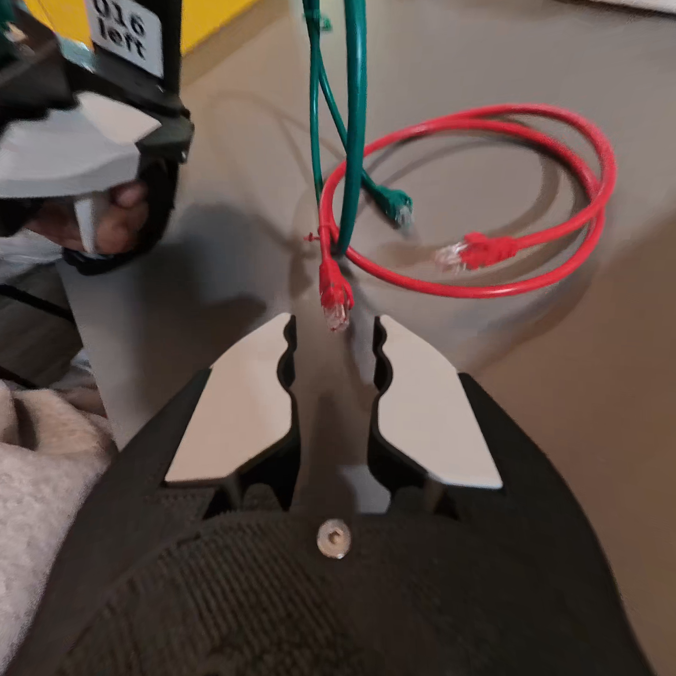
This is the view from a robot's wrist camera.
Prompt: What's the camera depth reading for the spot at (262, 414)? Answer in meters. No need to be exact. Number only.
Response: 0.08

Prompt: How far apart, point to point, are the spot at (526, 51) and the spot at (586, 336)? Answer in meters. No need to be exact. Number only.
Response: 0.24

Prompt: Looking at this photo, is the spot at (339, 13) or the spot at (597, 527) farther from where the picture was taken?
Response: spot at (339, 13)

